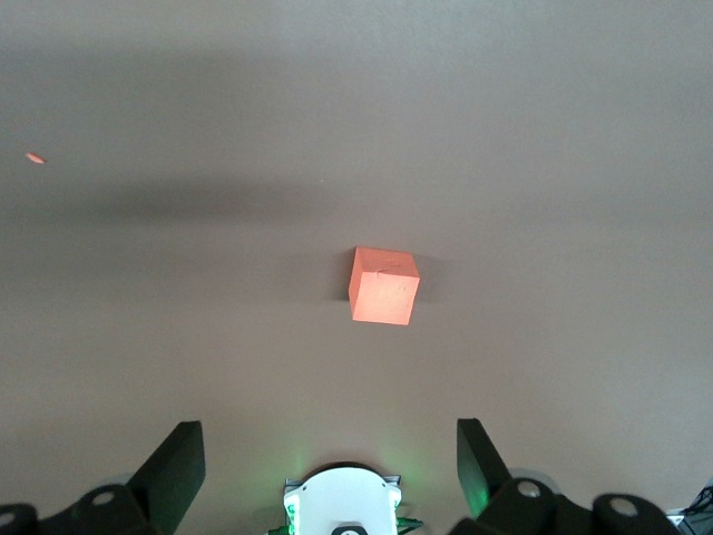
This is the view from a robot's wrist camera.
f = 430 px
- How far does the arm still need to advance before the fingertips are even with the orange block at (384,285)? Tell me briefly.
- Something like 283 millimeters.
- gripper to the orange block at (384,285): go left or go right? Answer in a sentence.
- Pretty sure it's right.
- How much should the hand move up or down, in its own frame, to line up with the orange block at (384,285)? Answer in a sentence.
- Move 10 millimeters up.
